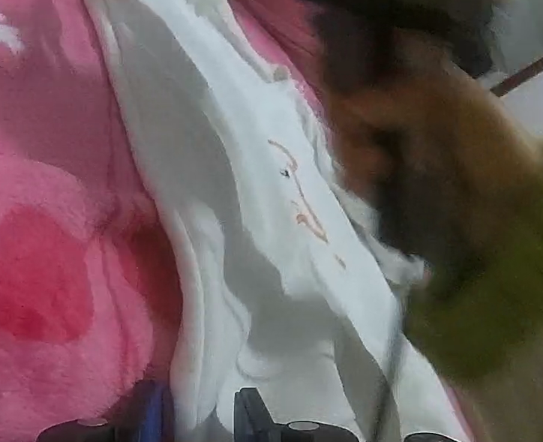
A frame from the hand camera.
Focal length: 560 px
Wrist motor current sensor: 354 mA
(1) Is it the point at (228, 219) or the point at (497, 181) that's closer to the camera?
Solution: the point at (228, 219)
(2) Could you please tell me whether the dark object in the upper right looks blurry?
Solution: Yes, the dark object in the upper right looks blurry.
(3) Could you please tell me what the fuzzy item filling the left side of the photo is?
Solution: A pink blanket
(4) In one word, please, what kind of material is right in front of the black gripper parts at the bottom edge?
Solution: Fabric
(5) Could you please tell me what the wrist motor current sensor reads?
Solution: The wrist motor current sensor reads 354 mA.
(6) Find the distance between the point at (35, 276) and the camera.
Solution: 122 mm
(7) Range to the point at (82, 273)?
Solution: 144 mm
